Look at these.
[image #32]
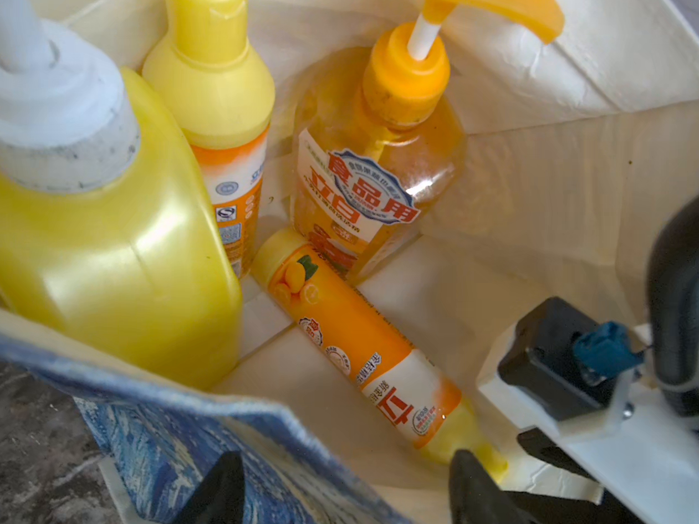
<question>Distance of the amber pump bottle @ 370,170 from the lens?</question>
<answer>20.4 cm</answer>
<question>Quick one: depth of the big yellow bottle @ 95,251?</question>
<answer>11.2 cm</answer>
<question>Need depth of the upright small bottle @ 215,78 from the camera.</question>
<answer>13.7 cm</answer>
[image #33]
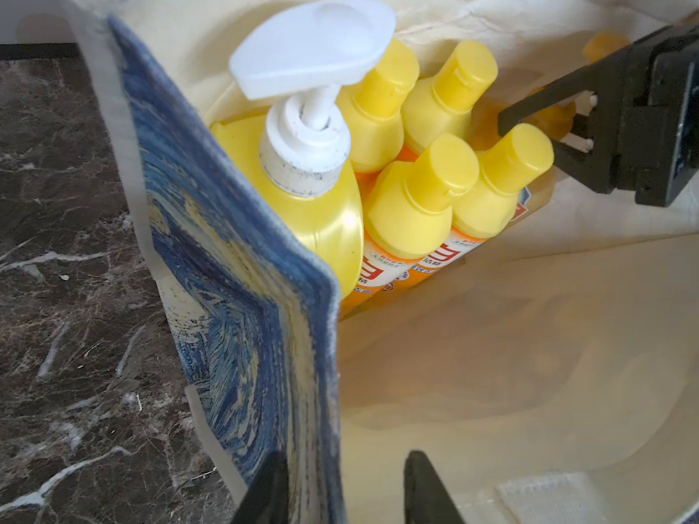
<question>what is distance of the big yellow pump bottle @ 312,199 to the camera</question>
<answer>15.8 cm</answer>
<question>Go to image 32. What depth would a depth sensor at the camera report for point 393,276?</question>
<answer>37.1 cm</answer>
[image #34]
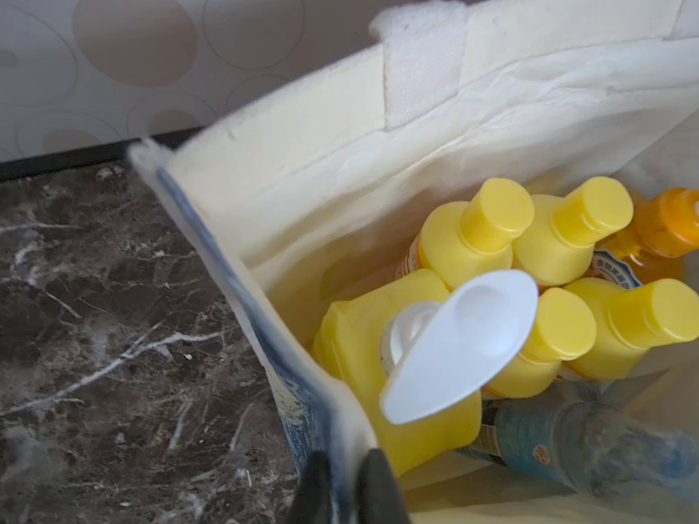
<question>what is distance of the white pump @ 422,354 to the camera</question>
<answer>10.1 cm</answer>
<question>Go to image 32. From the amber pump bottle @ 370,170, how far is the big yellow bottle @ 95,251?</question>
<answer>13.5 cm</answer>
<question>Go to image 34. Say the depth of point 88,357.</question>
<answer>34.6 cm</answer>
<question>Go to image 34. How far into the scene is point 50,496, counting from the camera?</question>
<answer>31.0 cm</answer>
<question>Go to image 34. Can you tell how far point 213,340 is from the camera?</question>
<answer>36.7 cm</answer>
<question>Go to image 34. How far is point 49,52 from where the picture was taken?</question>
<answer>33.0 cm</answer>
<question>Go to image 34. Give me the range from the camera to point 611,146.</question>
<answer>24.4 cm</answer>
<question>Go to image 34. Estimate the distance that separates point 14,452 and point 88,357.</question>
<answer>8.7 cm</answer>
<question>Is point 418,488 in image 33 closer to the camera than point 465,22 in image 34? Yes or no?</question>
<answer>yes</answer>
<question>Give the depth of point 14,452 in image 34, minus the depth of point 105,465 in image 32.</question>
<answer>7.1 cm</answer>
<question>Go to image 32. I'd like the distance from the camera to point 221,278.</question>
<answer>15.5 cm</answer>
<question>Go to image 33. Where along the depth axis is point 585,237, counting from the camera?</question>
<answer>29.6 cm</answer>
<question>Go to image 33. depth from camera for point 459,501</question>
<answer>13.9 cm</answer>
